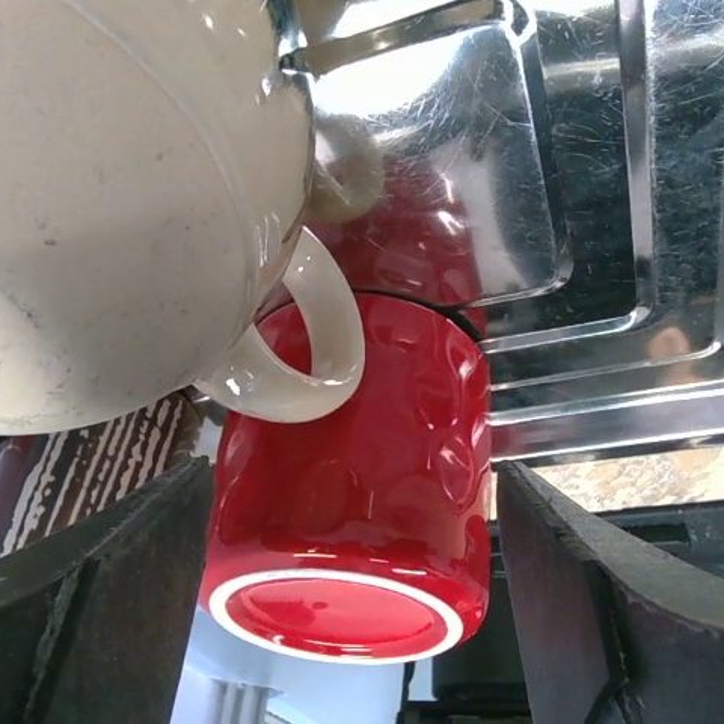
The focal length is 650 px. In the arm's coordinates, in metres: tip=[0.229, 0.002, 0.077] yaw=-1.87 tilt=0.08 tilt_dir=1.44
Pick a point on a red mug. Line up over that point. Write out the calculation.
Red mug: pixel (344, 579)
Where the gripper would land: (379, 272)
Error right in the image ≈ -0.001 m
Error up in the image ≈ -0.021 m
Image right, in the arm's axes = (cos(yaw), sin(yaw)) = (cos(-1.87), sin(-1.87)) = (-0.295, -0.956)
Image up, in the arm's axes = (-sin(yaw), cos(yaw)) = (0.956, -0.295)
Move = error right × image right + error up × image up = -0.001 × (-0.295, -0.956) + (-0.021) × (0.956, -0.295) = (-0.020, 0.007) m
New position = tip + move = (0.229, 0.002) + (-0.020, 0.007) = (0.209, 0.009) m
Distance to move = √((-0.020)² + 0.007²) = 0.021 m
Lined up before the move (within 0.02 m)? 0.021 ≥ 0.02, so no
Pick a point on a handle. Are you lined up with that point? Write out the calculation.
Handle: pixel (257, 385)
Where the gripper would land: (379, 272)
Error right in the image ≈ -0.019 m
Error up in the image ≈ 0.024 m (measured parallel to the ground, though from here the point appears below the landing spot)
Image right, in the arm's axes = (cos(yaw), sin(yaw)) = (cos(-1.87), sin(-1.87)) = (-0.295, -0.956)
Image up, in the arm's axes = (-sin(yaw), cos(yaw)) = (0.956, -0.295)
Move = error right × image right + error up × image up = -0.019 × (-0.295, -0.956) + 0.024 × (0.956, -0.295) = (0.029, 0.011) m
New position = tip + move = (0.229, 0.002) + (0.029, 0.011) = (0.258, 0.013) m
Distance to move = √(0.029² + 0.011²) = 0.031 m
Lined up (within 0.02 m)? 0.031 ≥ 0.02, so no
